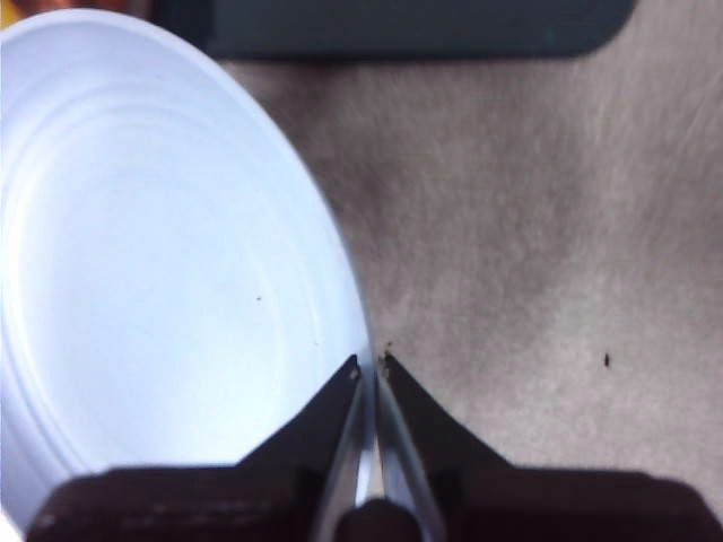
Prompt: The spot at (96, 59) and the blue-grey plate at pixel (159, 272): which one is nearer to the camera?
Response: The spot at (96, 59)

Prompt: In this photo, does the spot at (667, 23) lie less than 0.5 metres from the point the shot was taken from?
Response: Yes

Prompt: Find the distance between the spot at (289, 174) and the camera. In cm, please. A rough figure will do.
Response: Approximately 15 centimetres

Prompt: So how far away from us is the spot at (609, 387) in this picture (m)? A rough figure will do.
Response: Approximately 0.21 metres

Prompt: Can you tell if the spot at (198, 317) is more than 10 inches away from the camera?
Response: No

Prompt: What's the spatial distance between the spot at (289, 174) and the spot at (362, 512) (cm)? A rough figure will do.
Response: Approximately 10 centimetres

